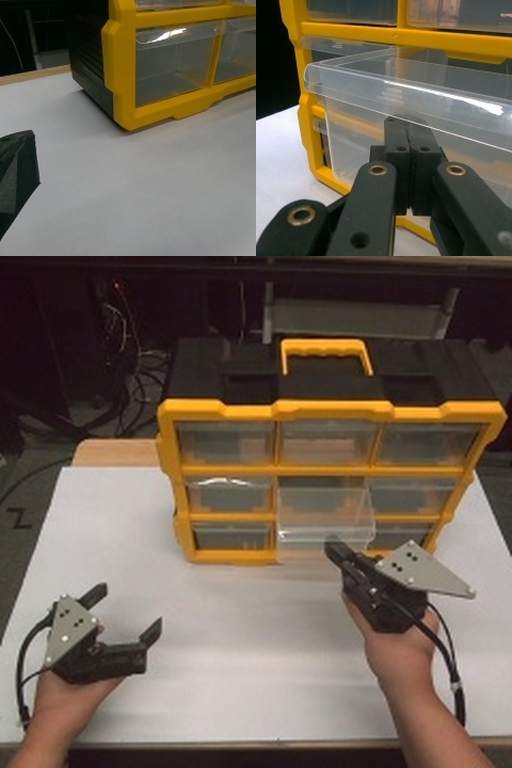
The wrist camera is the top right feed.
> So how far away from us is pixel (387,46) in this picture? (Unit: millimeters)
192
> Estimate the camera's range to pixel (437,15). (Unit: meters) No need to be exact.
0.16
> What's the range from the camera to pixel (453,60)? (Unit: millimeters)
185
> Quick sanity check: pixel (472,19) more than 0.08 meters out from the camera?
yep
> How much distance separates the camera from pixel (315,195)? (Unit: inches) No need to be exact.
12
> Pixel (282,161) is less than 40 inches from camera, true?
yep
